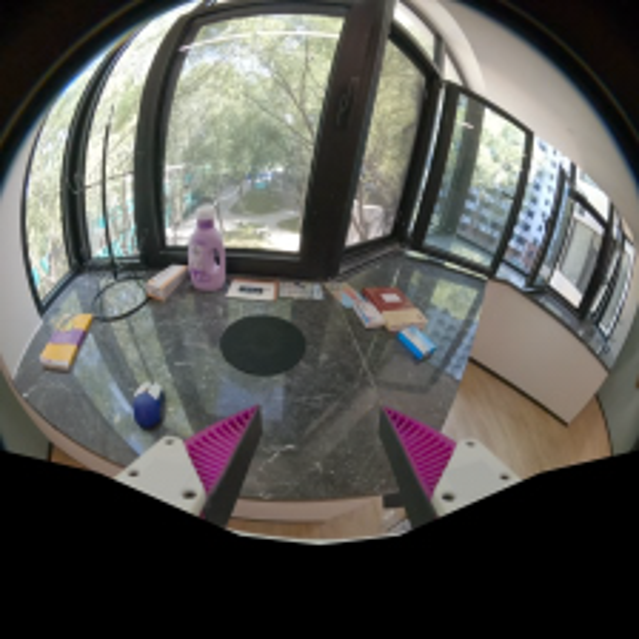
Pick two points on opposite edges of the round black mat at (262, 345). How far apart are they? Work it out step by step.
True span ≈ 21.2 cm
Edge pixels: (221, 345), (303, 345)
Apparent span = 303 - 221 = 82 px
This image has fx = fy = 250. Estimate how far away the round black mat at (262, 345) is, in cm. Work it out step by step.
Depth = focal length * true span / apparent span = 250 * 21.2 / 82 = 64.6 cm
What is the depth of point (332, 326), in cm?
72.2
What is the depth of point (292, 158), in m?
0.68
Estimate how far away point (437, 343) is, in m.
0.74
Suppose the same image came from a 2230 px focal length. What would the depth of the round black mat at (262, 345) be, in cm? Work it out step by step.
Depth = focal length * true span / apparent span = 2230 * 21.2 / 82 = 576.5 cm
